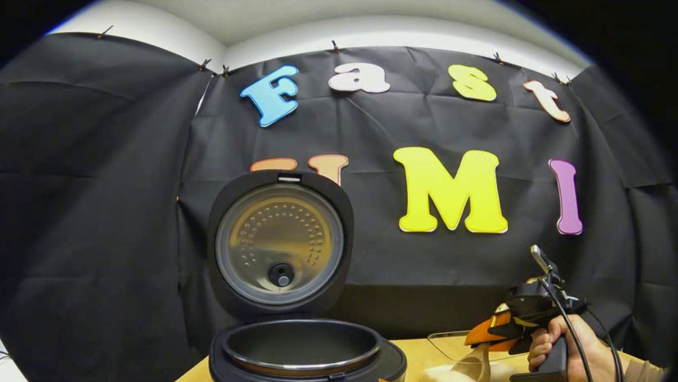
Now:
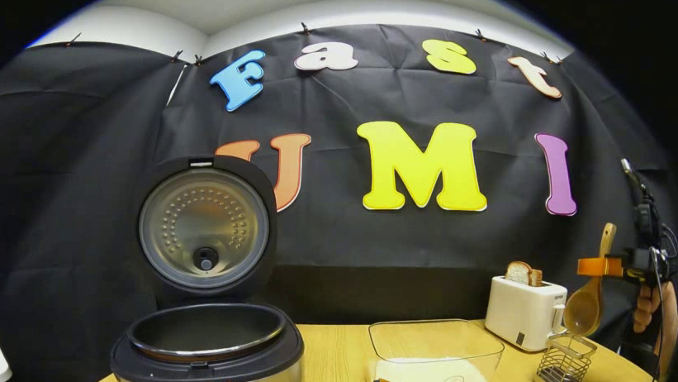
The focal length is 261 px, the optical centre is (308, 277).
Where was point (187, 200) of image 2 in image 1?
[269, 215]
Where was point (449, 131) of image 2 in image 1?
[476, 158]
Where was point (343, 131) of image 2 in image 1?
[379, 154]
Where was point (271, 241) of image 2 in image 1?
[345, 260]
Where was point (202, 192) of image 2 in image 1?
[285, 207]
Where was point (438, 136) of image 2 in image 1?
[465, 163]
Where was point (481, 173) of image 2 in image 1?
[503, 198]
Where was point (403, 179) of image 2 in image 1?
[435, 203]
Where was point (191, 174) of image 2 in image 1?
[276, 189]
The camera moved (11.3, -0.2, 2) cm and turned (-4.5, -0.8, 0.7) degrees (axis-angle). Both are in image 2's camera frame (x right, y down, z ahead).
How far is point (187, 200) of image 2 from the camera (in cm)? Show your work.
Same point in image 1: (269, 215)
Lens distortion: too large to triangulate
Depth by eye ≈ 31.4 cm
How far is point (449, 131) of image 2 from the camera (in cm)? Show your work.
Same point in image 1: (476, 158)
Lens distortion: too large to triangulate
Depth by eye ≈ 49.1 cm
